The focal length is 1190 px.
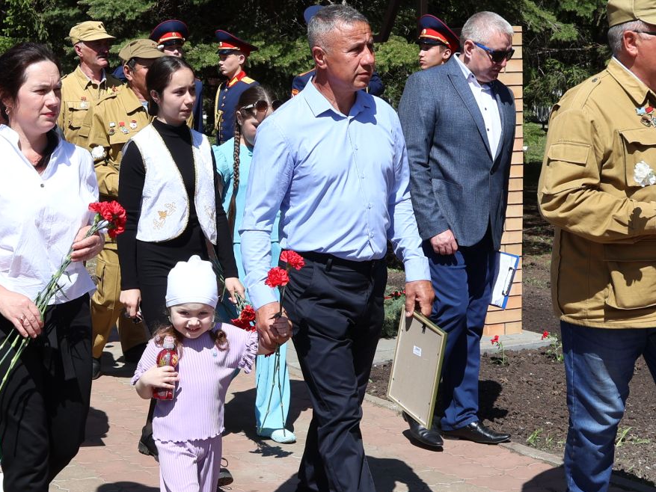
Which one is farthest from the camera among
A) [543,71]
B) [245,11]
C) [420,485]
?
[543,71]

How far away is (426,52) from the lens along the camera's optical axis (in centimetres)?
710

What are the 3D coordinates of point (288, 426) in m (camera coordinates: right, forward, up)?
(-0.23, 6.96, -1.05)

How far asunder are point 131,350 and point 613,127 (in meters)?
3.82

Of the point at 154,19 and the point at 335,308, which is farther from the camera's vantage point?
the point at 154,19

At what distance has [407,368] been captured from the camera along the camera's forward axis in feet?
17.4

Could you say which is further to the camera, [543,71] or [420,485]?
[543,71]

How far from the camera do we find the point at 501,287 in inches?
358

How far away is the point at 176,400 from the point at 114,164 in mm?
3371

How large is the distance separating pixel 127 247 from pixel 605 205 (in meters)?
2.34

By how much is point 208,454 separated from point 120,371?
12.8 ft

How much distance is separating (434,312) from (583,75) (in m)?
14.8

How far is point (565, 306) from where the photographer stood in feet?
16.6

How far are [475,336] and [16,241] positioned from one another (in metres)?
3.26

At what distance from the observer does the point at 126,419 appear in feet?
24.2

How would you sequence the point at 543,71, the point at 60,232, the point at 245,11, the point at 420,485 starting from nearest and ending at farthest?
the point at 60,232 < the point at 420,485 < the point at 245,11 < the point at 543,71

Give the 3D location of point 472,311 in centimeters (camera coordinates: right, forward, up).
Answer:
(81, 684, -37)

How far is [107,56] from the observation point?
8209 millimetres

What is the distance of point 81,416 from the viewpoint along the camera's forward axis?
4565 millimetres

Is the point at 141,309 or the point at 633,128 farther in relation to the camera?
the point at 141,309

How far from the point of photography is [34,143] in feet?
14.5

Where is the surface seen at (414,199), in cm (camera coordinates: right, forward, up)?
(47, 653, 26)

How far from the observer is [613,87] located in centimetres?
493
